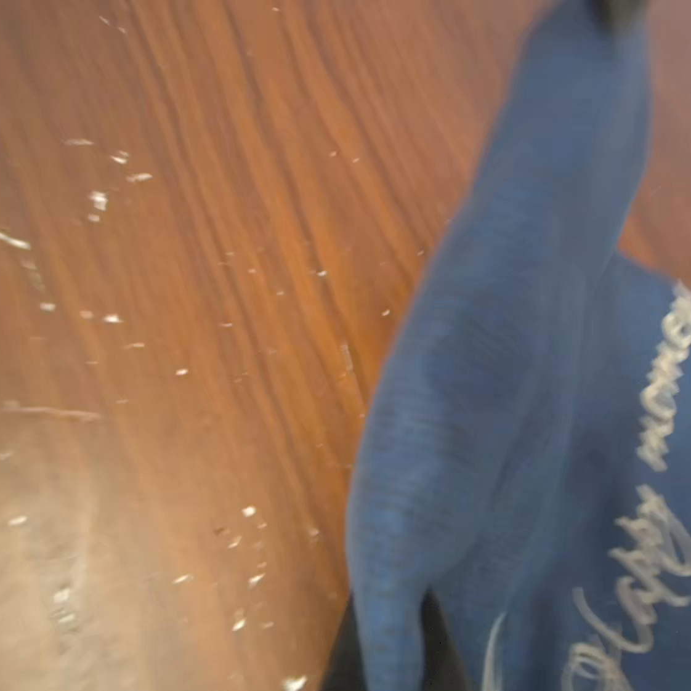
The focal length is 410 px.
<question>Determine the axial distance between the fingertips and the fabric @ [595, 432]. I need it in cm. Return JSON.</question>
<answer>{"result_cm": 9}</answer>
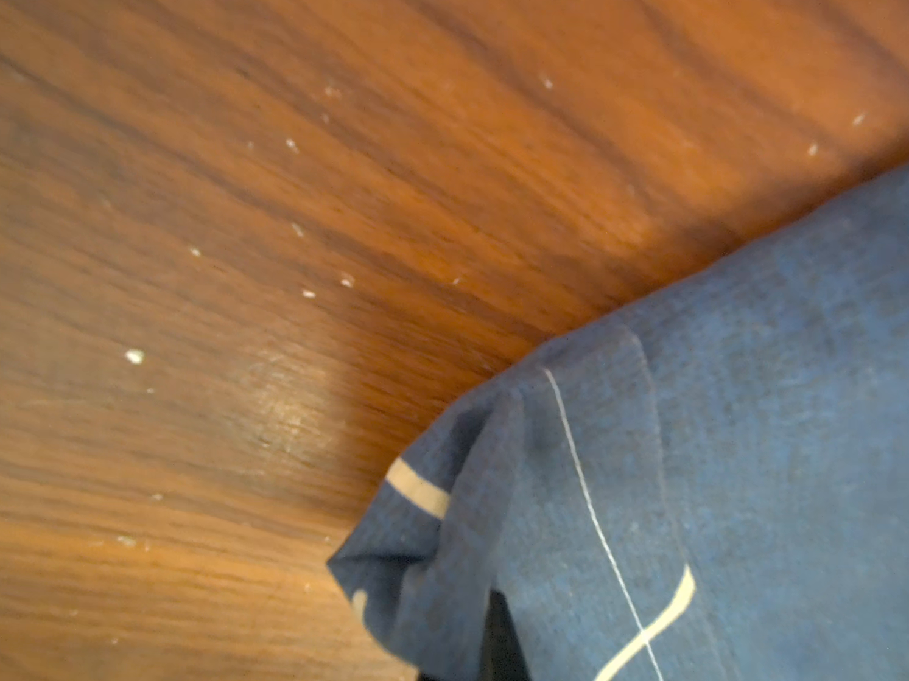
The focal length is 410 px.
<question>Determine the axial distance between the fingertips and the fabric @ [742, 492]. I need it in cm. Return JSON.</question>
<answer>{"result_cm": 1}</answer>
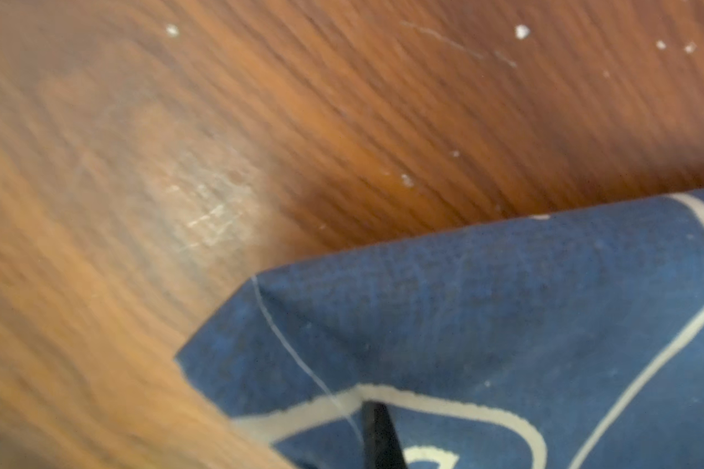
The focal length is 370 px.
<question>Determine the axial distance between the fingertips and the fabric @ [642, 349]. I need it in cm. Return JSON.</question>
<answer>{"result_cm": 1}</answer>
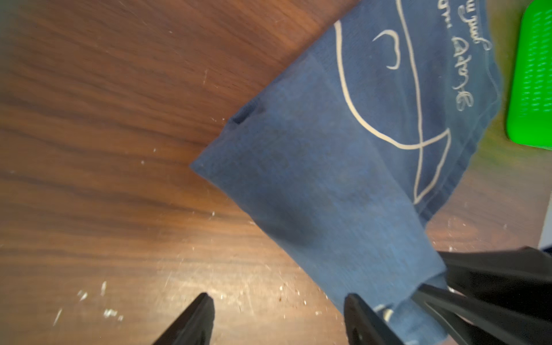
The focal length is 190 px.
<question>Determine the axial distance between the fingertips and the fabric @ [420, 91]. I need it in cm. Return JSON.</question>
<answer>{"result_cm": 17}</answer>
